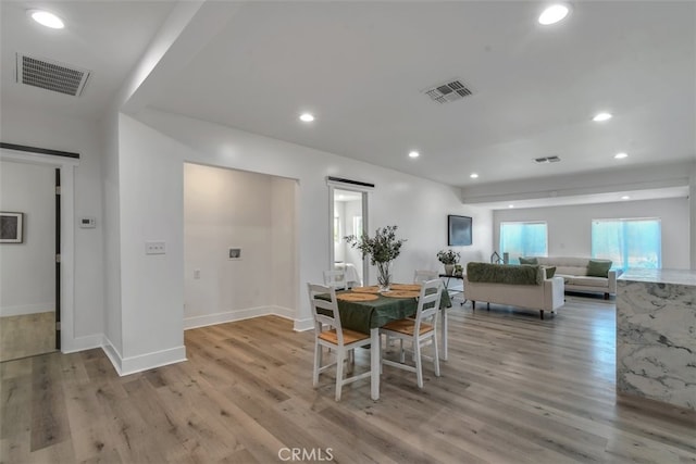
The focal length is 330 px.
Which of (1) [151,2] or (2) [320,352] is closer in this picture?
(1) [151,2]

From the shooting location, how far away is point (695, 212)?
5566 mm

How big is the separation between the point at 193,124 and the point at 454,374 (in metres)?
3.78

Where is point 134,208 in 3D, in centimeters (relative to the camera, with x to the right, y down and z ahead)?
(-211, -24, 329)

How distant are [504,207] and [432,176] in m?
3.77

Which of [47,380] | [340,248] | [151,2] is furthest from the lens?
[340,248]

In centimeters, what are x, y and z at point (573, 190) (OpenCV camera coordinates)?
(474, -87, 699)

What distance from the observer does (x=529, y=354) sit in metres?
3.66

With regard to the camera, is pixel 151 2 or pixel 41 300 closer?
pixel 151 2

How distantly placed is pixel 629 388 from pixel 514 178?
5637 millimetres

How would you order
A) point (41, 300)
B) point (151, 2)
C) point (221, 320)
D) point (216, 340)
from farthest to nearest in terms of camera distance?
point (41, 300)
point (221, 320)
point (216, 340)
point (151, 2)

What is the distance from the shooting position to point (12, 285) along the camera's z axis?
5867mm

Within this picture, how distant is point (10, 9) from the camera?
2.03 m

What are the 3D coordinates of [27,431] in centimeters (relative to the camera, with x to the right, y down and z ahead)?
(-215, 134, 223)

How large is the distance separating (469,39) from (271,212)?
4.12 m

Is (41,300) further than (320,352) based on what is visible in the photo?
Yes

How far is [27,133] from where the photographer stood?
3.48m

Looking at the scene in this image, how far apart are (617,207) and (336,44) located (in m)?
9.29

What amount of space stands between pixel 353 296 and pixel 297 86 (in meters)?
1.98

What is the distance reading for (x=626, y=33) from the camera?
2.16 metres

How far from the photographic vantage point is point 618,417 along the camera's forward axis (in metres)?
2.36

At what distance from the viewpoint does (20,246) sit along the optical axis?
5953 millimetres

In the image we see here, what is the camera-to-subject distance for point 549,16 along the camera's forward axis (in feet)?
6.56
